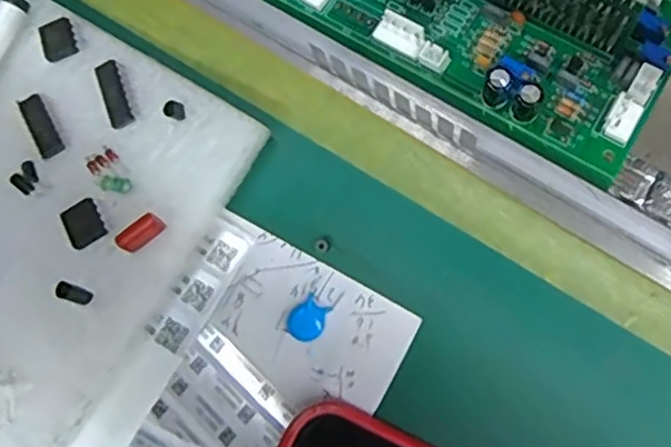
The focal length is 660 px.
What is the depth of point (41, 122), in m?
0.181
